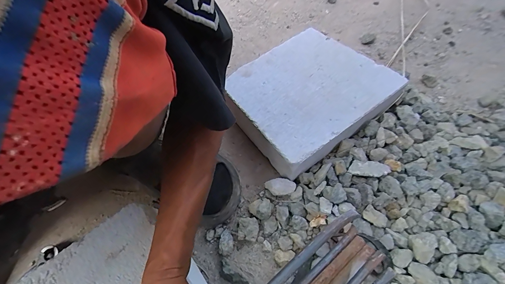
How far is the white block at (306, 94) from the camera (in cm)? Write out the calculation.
Opposite edges: (277, 171), (403, 75)
Physical size: about 27.4 cm
Apparent size = sqrt((403 - 277)^2 + (171 - 75)^2) = 158 px
Focal length: about 260 px
Depth = focal length * physical size / apparent size = 260 * 27.4 / 158 = 45.1 cm
